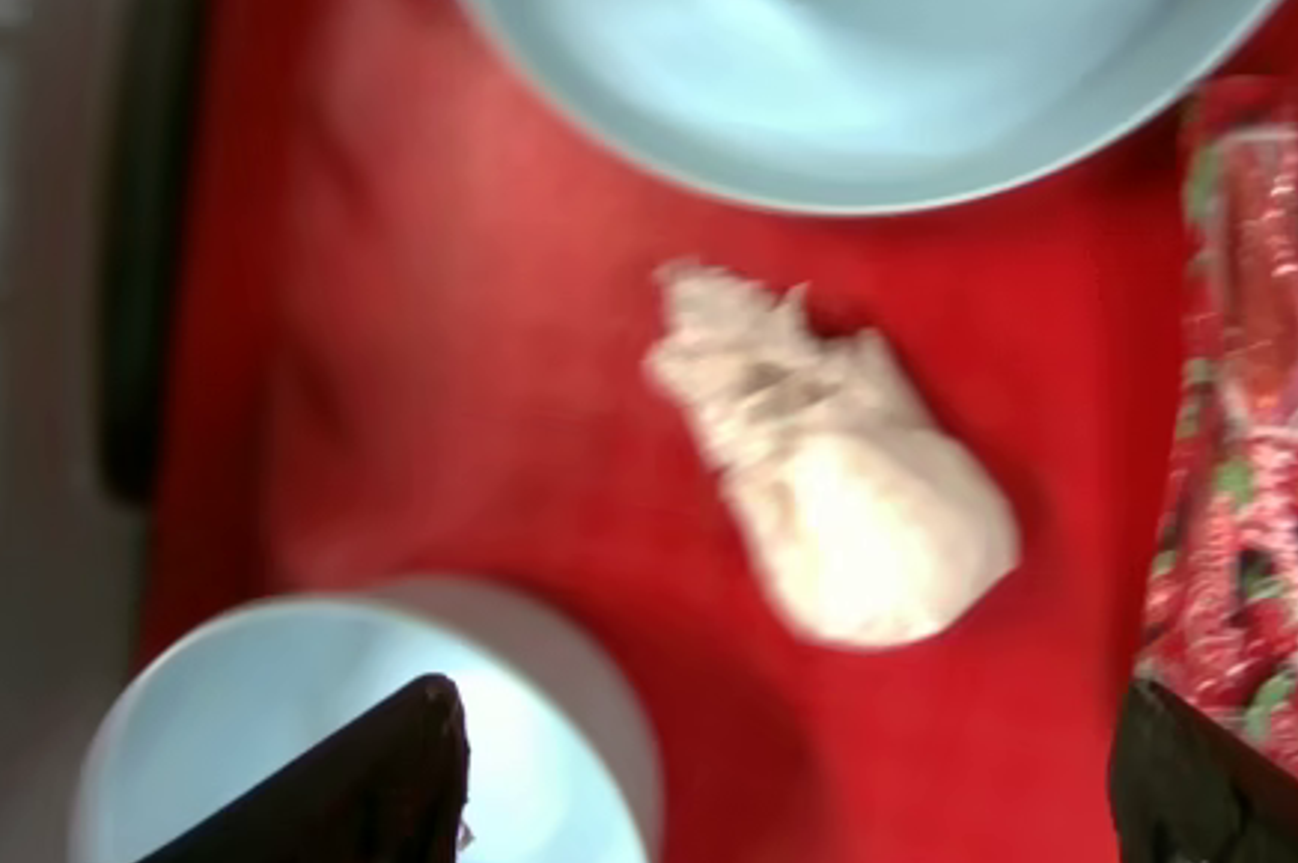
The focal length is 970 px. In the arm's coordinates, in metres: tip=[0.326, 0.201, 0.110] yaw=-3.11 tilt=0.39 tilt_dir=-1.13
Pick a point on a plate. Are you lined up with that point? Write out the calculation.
Plate: pixel (891, 87)
Going straight down, the gripper lands at: (860, 525)
Offset right in the picture ≈ 0.003 m
Offset up in the picture ≈ 0.085 m
Picture right, in the arm's axes = (cos(yaw), sin(yaw)) = (cos(-3.11), sin(-3.11)) = (-1.000, -0.032)
Picture up, in the arm's axes = (-sin(yaw), cos(yaw)) = (0.032, -1.000)
Move = offset right × picture right + offset up × picture up = 0.003 × (-1.000, -0.032) + 0.085 × (0.032, -1.000) = (0.000, -0.085) m
New position = tip + move = (0.326, 0.201) + (0.000, -0.085) = (0.326, 0.116) m
Length of the move = √(0.000² + (-0.085)²) = 0.085 m
Lined up (within 0.02 m)? 0.085 ≥ 0.02, so no
